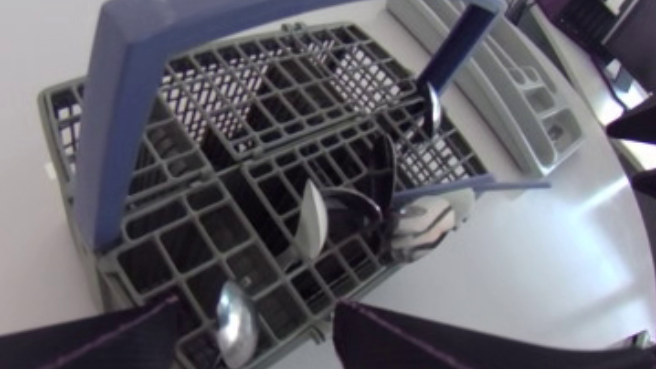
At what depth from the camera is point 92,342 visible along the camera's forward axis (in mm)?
55

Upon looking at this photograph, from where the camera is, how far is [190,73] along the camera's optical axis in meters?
0.19

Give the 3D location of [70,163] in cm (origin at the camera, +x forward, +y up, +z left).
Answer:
(13.6, 0.9, 9.7)

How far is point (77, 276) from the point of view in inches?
8.61

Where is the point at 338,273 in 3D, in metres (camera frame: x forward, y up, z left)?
(0.165, -0.036, -0.005)

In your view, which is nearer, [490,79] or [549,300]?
[549,300]

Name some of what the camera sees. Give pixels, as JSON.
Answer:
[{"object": "basket", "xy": [137, 181]}]

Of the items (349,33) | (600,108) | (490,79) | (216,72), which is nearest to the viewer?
(216,72)

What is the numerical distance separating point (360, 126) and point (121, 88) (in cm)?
15.5

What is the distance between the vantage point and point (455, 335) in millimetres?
69

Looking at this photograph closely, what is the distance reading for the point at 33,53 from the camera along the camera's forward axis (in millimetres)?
288

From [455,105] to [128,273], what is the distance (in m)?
0.48

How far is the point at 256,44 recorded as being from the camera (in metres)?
0.22

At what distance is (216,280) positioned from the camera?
0.444 ft

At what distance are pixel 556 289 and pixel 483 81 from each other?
0.27 metres

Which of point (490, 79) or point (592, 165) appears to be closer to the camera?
point (490, 79)

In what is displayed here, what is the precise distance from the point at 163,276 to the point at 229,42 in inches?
5.20

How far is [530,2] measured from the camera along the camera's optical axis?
4.067 ft
